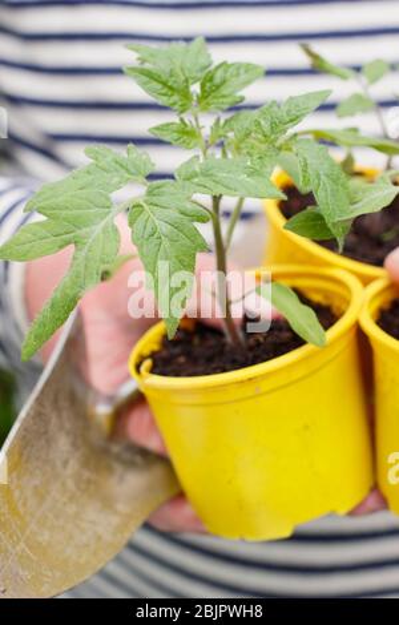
| the yellow plastic pot @ (271, 426) width (real) (centimeters) | 10.2 |
| the yellow plastic pot @ (271, 426) distance from lens (centimeters) | 51.1 |
| the rim of yellow pot @ (265, 366) max extent (centimeters) | 8.9 |
| depth to the plant stem @ (222, 274) (centimeters) | 50.5 |
| spatial distance the green leaf @ (168, 244) to the plant stem @ (222, 274) (centimeters) | 7.6 |
